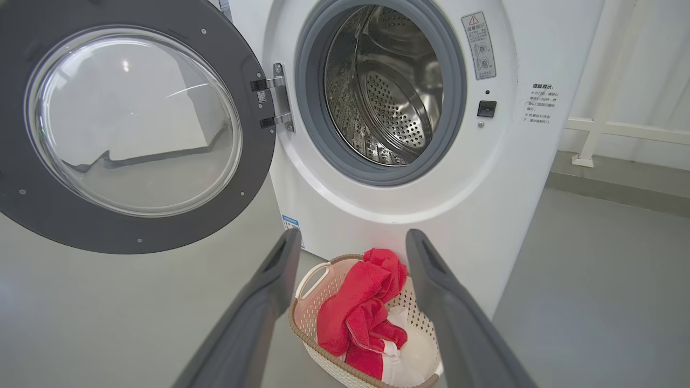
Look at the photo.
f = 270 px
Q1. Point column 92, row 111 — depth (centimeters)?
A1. 33.9

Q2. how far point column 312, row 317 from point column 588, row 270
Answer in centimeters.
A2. 67.3

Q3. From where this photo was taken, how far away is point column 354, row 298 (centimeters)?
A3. 42.7

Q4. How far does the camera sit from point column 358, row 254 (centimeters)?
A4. 55.4

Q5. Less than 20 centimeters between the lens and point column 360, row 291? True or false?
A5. false

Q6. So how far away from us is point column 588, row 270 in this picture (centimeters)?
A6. 62.7

